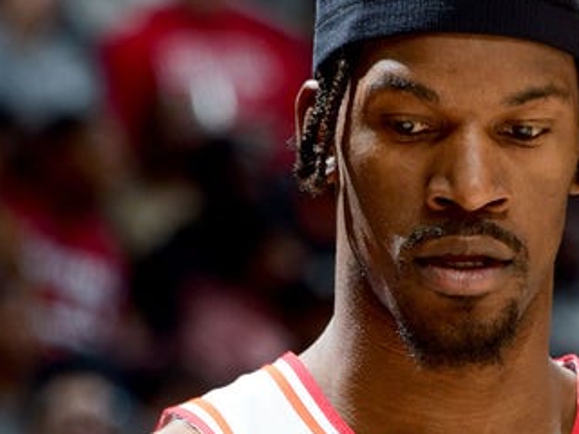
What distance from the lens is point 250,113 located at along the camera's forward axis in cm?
1713

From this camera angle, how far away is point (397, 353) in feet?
21.0

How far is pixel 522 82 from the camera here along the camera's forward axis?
20.1 ft

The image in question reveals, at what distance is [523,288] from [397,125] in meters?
0.33

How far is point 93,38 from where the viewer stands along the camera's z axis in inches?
665

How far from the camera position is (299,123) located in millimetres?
6673

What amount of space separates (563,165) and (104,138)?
9438mm

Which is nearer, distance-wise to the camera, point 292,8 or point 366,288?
point 366,288

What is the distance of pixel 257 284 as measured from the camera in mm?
15490

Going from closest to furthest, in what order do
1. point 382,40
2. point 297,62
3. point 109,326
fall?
1. point 382,40
2. point 109,326
3. point 297,62

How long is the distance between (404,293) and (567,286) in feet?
33.2

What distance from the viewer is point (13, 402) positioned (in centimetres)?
1405

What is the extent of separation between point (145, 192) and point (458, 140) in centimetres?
996

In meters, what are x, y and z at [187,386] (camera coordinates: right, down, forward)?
(-0.36, 0.60, 14.06)

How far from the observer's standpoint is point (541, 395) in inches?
260

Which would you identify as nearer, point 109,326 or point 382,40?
point 382,40

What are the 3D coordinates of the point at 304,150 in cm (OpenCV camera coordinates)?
(3, -11, 660)

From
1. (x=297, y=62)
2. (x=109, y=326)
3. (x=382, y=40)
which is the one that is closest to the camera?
(x=382, y=40)

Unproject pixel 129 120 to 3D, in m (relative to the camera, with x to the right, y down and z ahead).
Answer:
(-0.67, -0.40, 16.42)

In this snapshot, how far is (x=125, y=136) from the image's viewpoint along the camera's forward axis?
16190mm

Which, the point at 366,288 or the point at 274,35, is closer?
the point at 366,288

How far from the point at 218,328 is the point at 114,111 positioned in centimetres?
173

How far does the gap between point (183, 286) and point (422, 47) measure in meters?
9.05
